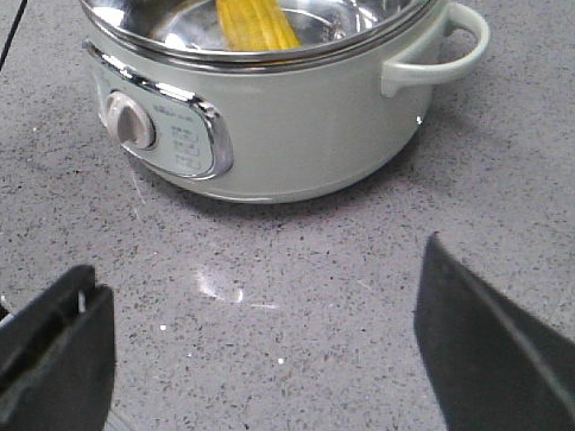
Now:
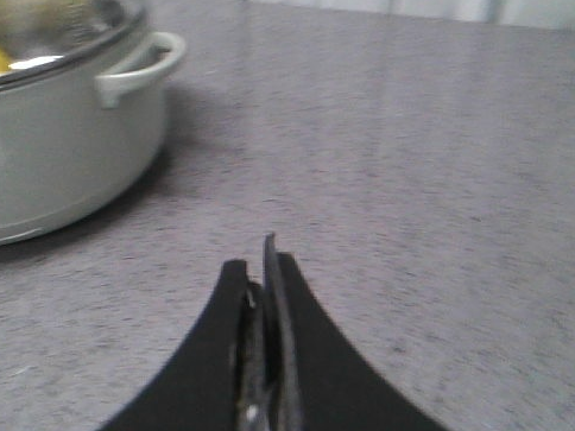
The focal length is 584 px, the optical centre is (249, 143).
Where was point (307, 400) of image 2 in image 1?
on the gripper
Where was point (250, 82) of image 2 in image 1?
[529, 46]
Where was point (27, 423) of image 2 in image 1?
[258, 416]
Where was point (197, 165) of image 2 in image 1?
[454, 151]
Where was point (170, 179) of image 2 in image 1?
[419, 162]
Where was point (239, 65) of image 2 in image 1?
[518, 19]
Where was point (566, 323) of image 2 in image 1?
out of view
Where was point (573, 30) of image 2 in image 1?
out of view
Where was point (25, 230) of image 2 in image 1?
[271, 200]
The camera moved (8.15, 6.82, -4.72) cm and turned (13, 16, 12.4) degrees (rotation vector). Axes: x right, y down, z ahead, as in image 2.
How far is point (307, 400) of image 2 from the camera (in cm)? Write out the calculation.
Match in image 1: it moves with the camera, so can't triangulate
Depth: about 6.8 cm
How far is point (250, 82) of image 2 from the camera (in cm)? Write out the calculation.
Match in image 1: (529, 46)
Lens distortion: small
With the camera's turn undone = (529, 46) rotated by (-13, -16, -12.4) degrees = (335, 146)
Shift in x = 335 - 250 = 85 px
Pixels from centre = 335 - 249 = 86 px
Depth = (focal length * move right - pixels from centre * move ahead) / shift = (584 * 8.15 - 86 * (-4.72)) / 85 = (4759.6 - (-405.92)) / 85 = 5165.52 / 85 = 60.8 cm
